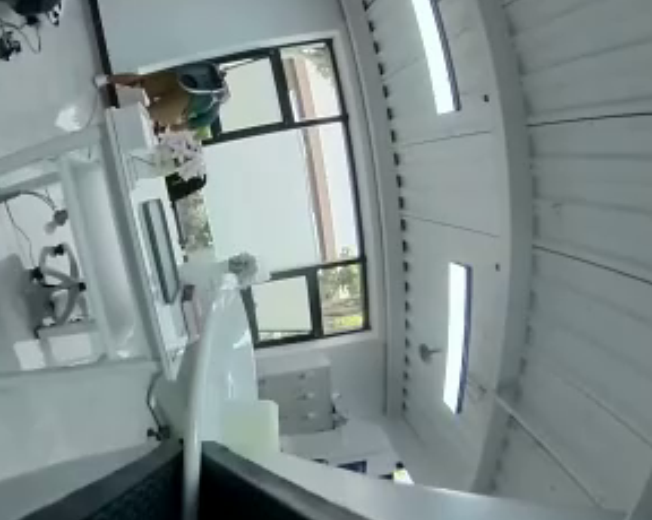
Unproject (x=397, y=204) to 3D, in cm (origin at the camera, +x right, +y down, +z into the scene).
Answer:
(81.0, -61.6, 405.8)

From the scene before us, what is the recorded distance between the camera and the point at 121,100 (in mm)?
2957

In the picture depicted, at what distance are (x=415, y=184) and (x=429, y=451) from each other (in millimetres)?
3031

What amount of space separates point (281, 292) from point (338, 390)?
149.1 centimetres

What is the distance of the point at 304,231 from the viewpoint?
4239 millimetres

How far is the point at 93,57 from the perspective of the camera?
2.630 metres

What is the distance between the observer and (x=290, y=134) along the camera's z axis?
3953 millimetres

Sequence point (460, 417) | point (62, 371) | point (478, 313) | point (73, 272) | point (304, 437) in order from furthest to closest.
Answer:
point (304, 437) > point (460, 417) > point (478, 313) > point (73, 272) > point (62, 371)

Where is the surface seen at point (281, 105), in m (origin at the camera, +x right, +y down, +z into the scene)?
(-0.423, -1.799, 3.848)

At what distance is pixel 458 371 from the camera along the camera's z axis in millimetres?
2674

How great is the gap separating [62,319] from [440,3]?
3.408m

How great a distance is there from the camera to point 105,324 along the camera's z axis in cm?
88.8

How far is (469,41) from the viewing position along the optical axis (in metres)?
2.342

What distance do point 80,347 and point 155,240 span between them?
4.214ft

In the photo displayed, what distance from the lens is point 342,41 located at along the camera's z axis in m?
3.644

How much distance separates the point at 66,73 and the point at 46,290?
6.096 ft

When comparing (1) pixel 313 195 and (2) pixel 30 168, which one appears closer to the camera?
(2) pixel 30 168

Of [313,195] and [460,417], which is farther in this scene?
[313,195]

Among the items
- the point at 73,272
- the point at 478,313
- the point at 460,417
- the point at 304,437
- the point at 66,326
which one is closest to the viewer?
the point at 66,326

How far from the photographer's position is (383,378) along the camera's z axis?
4636 mm

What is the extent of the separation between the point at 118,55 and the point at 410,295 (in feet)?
13.945

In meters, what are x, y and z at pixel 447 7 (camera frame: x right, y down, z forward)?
(1.047, -1.855, 2.415)

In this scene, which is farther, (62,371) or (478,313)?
(478,313)
